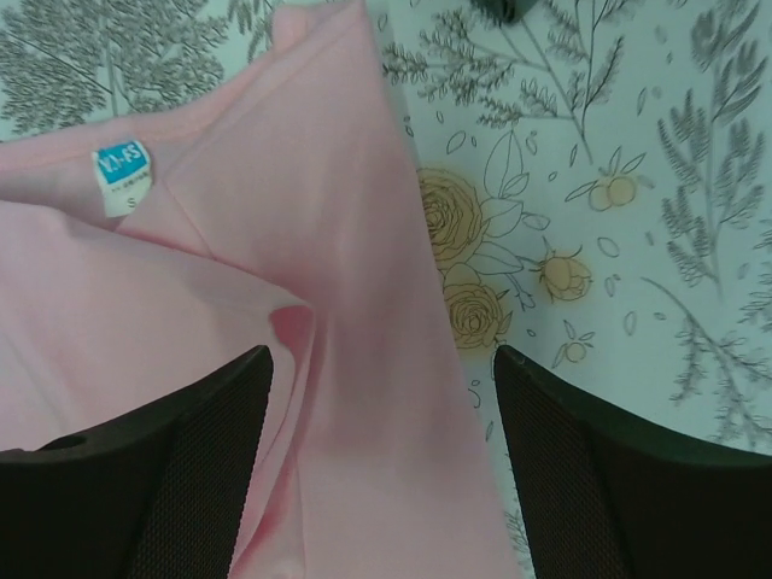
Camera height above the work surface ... 7 in.
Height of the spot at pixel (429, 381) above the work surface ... 0 in.
